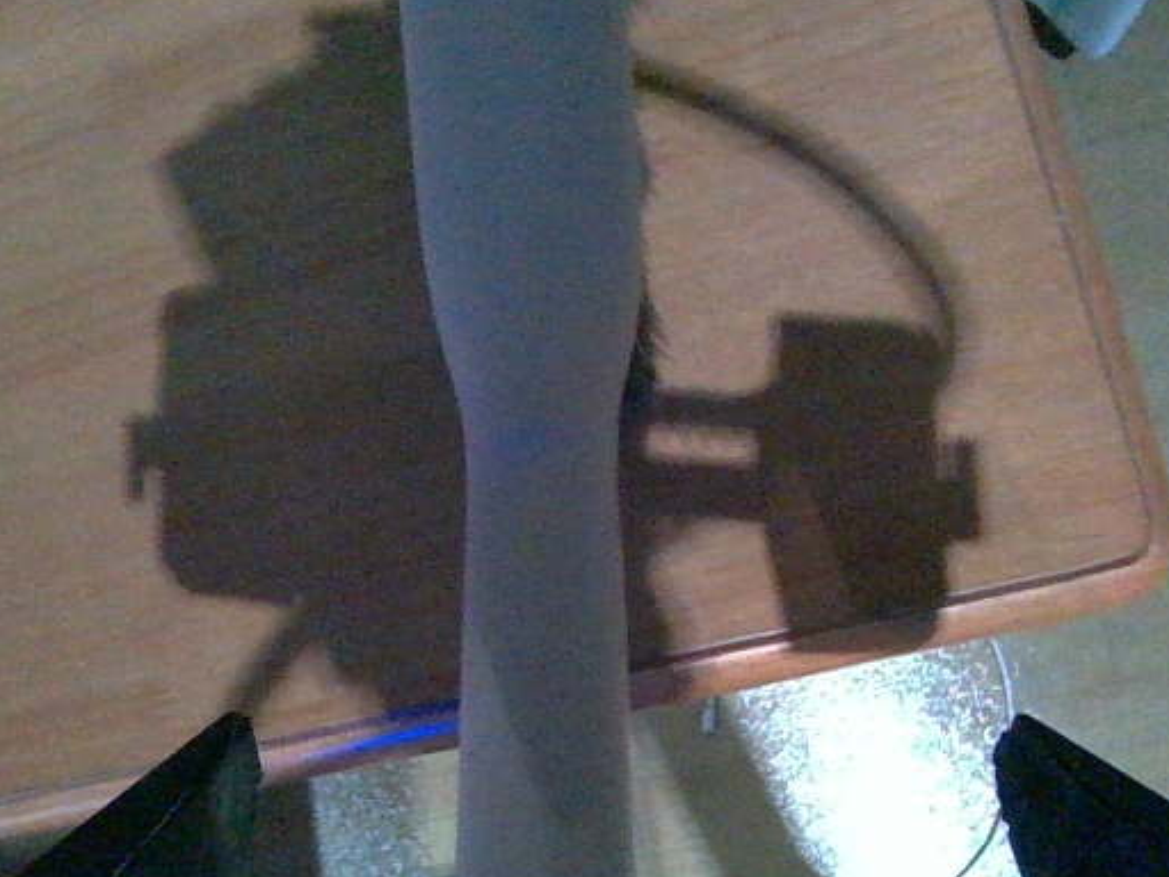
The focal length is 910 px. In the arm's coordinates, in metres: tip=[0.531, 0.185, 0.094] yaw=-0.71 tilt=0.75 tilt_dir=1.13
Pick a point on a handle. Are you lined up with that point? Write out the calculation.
Handle: pixel (523, 446)
Going straight down, the gripper lands at: (651, 744)
Gap right in the picture ~ -0.019 m
Gap up in the picture ~ 0.045 m
Picture right, in the arm's axes = (cos(yaw), sin(yaw)) = (cos(-0.71), sin(-0.71)) = (0.758, -0.652)
Picture up, in the arm's axes = (-sin(yaw), cos(yaw)) = (0.652, 0.758)
Move = gap right * picture right + gap up * picture up = -0.019 * (0.758, -0.652) + 0.045 * (0.652, 0.758) = (0.015, 0.046) m
Target = tip + move = (0.531, 0.185) + (0.015, 0.046) = (0.546, 0.231) m
Length of the move = sqrt(0.015**2 + 0.046**2) = 0.048 m
Lined up (within 0.02 m)? 0.048 >= 0.02, so no
